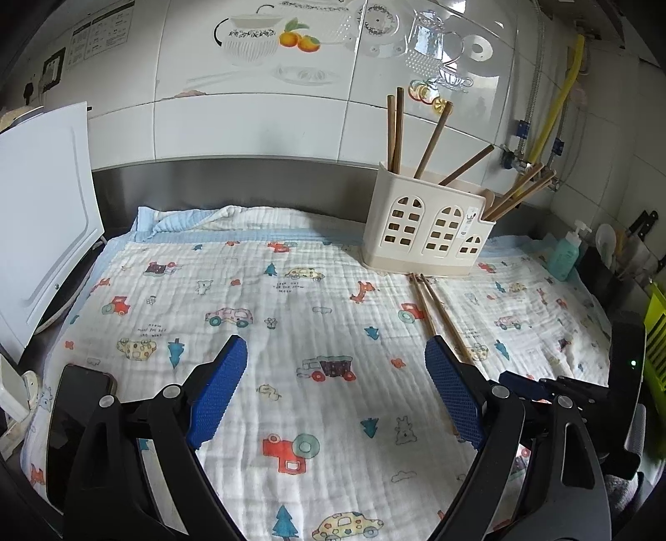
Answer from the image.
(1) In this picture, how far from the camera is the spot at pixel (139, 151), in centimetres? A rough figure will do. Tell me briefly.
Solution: The distance between the lens and the spot at pixel (139, 151) is 32 cm.
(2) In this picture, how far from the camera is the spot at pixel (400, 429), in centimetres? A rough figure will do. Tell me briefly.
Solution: The distance between the lens and the spot at pixel (400, 429) is 19 cm.
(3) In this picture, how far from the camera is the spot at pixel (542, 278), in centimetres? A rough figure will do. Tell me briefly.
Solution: The distance between the lens and the spot at pixel (542, 278) is 44 cm.
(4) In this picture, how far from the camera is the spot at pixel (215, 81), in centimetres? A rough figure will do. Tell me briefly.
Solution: The distance between the lens and the spot at pixel (215, 81) is 29 cm.
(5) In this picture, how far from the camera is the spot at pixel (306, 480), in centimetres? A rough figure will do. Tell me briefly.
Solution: The distance between the lens and the spot at pixel (306, 480) is 14 cm.
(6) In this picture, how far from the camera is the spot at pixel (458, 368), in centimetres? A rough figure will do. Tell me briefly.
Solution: The distance between the lens and the spot at pixel (458, 368) is 8 cm.
